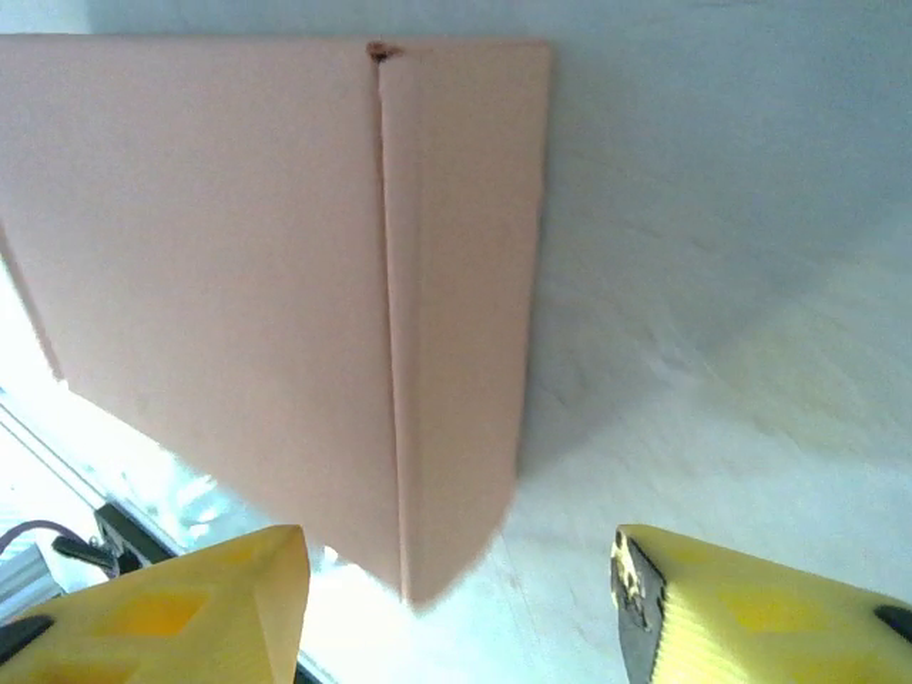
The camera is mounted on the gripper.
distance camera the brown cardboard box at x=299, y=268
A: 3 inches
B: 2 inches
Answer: A
